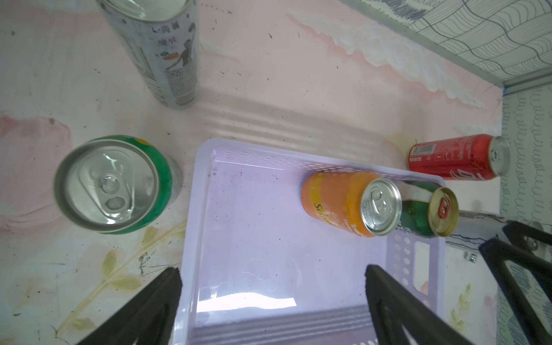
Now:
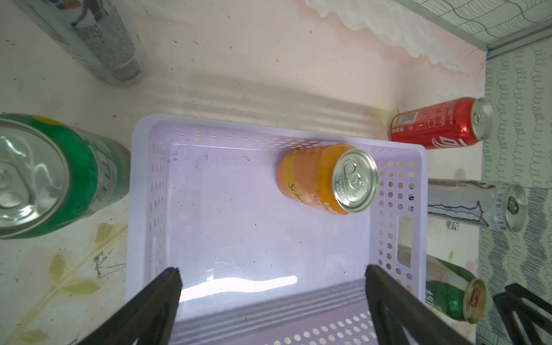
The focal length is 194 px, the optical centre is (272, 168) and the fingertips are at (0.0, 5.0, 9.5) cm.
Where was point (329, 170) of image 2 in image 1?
[358, 195]
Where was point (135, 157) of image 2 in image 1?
[196, 173]
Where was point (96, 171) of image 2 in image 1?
[171, 183]
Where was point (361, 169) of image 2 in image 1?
[386, 196]
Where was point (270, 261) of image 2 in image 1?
[291, 276]
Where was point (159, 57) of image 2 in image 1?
[208, 85]
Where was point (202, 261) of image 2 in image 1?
[230, 269]
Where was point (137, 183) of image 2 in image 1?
[195, 195]
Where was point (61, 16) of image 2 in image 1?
[162, 63]
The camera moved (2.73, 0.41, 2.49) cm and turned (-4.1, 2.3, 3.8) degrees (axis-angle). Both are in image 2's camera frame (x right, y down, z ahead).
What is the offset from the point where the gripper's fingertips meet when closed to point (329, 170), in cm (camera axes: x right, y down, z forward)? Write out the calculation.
In image 1: (358, 195)
Lens distortion: small
Without the rotation = (358, 195) rotated by (4.1, -2.3, -3.8) degrees = (349, 175)
Shift in x = 349 - 329 = 20 px
Pixels from centre = 349 - 272 = 77 px
Depth = (focal length · move right - pixels from centre · move ahead) / shift = (194 · 2.73 - 77 · 2.49) / 20 = (529.62 - 191.73) / 20 = 337.89 / 20 = 16.9 cm
Right of the camera = (x - centre x) · depth / focal length = (329 - 272) · 16.9 / 194 = 5.0 cm
Down from the camera = (y - centre y) · depth / focal length = (170 - 168) · 16.9 / 194 = 0.2 cm
Offset = (right, down, depth) - fingertips = (5.0, 0.2, 16.9) - (0.0, 5.0, 9.5) = (5.0, -4.8, 7.4) cm
Is that point where the fingertips would close? no
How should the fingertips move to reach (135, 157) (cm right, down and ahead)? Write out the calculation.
In image 1: (196, 173)
Lens distortion: small
Without the rotation = (196, 173) rotated by (4.1, -2.3, -3.8) degrees = (187, 164)
Shift in x = 187 - 135 = 52 px
Pixels from centre = 187 - 272 = -85 px
Depth = (focal length · move right - pixels from centre · move ahead) / shift = (194 · 2.73 - (-85) · 2.49) / 52 = (529.62 - (-211.65)) / 52 = 741.27 / 52 = 14.3 cm
Right of the camera = (x - centre x) · depth / focal length = (135 - 272) · 14.3 / 194 = -10.1 cm
Down from the camera = (y - centre y) · depth / focal length = (157 - 168) · 14.3 / 194 = -0.8 cm
Offset = (right, down, depth) - fingertips = (-10.1, -0.8, 14.3) - (0.0, 5.0, 9.5) = (-10.1, -5.8, 4.8) cm
Is that point where the fingertips would close? no
